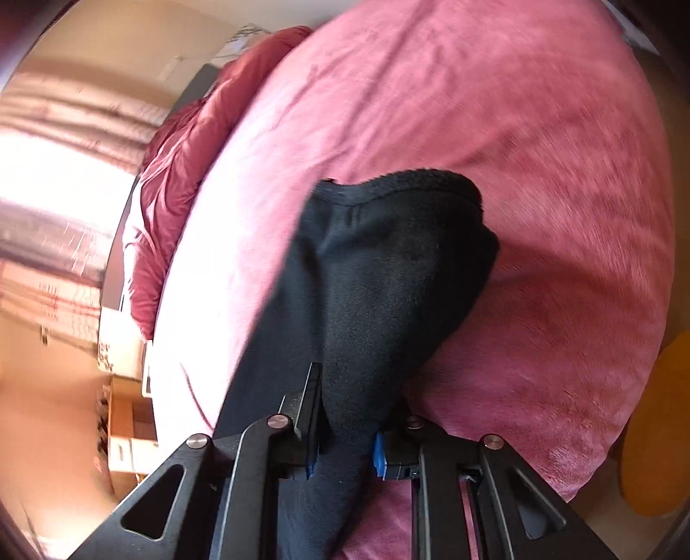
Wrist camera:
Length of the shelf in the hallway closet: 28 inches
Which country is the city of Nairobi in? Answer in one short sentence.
Nairobi is in Kenya.
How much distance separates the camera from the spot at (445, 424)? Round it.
About 0.10 m
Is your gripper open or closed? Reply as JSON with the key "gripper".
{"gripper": "open"}
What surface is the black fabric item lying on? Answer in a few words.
A fuzzy pink bed cover
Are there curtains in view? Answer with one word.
Yes
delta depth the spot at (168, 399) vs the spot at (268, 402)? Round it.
About 0.30 m
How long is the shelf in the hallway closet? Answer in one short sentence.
The shelf in the hallway closet is 28 inches long.
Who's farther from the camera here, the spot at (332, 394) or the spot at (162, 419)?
The spot at (162, 419)
